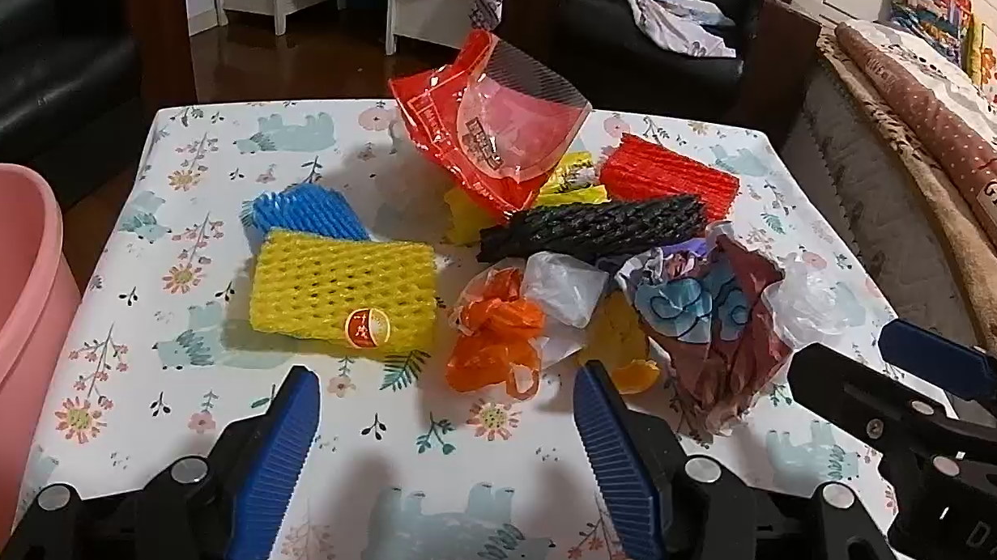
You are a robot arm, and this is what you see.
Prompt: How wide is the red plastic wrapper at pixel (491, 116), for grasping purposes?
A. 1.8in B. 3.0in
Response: B. 3.0in

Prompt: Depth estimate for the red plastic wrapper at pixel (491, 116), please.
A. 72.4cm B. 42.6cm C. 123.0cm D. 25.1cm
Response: D. 25.1cm

